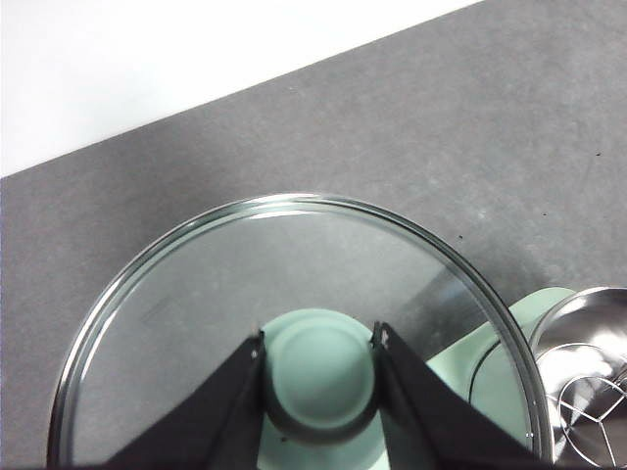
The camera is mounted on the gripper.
How far does the camera sit from the green knob in cm? Use a full sentence.
Answer: The camera is separated from the green knob by 10.5 cm.
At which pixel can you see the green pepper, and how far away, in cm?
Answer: The camera can't see the green pepper from here.
From where this photo was taken, how far away is point <425, 288> in cm? Use a full sentence.
Answer: From where the picture was taken, point <425, 288> is about 41.7 cm away.
Which is further into the scene, point <562, 364> or point <318, 165>? Use a full sentence.
Answer: When point <562, 364> and point <318, 165> are compared by camera distance, the farther is point <318, 165>.
